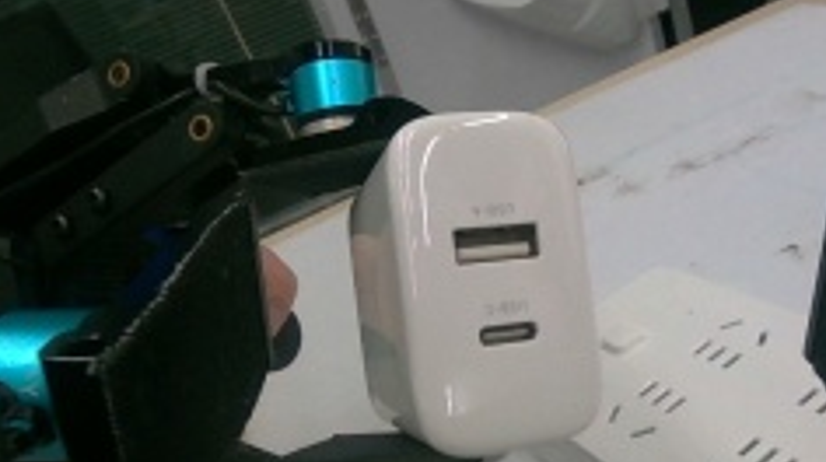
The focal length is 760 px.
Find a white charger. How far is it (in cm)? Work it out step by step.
Location: (481, 288)
Edges: (451, 113), (493, 453)
Span in the image = sqrt((493 - 451)^2 + (453 - 113)^2) = 343 px
Physical span: about 4.7 cm
Depth = focal length * physical span / span in the image = 760 * 4.7 / 343 = 10.4 cm
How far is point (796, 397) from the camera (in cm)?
22.2
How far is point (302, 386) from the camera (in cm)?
38.4
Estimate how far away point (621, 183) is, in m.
0.456
